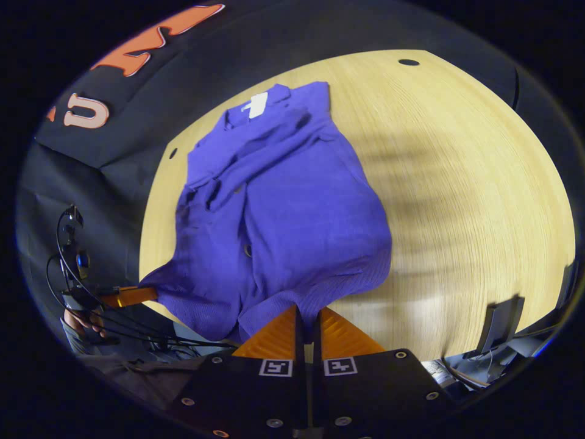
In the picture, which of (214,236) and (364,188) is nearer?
(364,188)

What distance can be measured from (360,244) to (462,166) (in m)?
0.182

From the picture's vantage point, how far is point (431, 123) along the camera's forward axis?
0.202 meters

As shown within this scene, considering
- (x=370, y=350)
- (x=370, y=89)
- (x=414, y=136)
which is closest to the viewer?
(x=370, y=350)

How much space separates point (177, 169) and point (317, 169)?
20.50 inches

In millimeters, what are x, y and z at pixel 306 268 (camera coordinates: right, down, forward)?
(16, 66, 226)

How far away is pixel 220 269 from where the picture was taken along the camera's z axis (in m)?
0.288

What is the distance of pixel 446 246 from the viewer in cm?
16.3

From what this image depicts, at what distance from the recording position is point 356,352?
0.073 metres

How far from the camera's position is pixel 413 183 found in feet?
0.655

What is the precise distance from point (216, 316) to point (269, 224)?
0.584ft

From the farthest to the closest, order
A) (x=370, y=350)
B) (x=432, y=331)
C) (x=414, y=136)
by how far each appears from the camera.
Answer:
(x=414, y=136)
(x=432, y=331)
(x=370, y=350)

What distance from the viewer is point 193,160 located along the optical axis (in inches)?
17.55

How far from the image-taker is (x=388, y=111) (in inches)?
9.56

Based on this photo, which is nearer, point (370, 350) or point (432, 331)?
point (370, 350)

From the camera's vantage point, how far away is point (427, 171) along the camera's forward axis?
0.635ft

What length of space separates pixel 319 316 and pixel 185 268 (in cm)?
30.3

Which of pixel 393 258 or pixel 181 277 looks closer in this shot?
pixel 393 258

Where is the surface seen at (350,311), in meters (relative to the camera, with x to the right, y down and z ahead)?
(0.065, 0.119, 0.195)

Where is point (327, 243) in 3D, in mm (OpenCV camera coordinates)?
(41, 32, 226)

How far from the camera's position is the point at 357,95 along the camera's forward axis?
0.284m

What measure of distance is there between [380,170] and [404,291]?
0.168 metres

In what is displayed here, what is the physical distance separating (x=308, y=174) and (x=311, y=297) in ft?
0.626
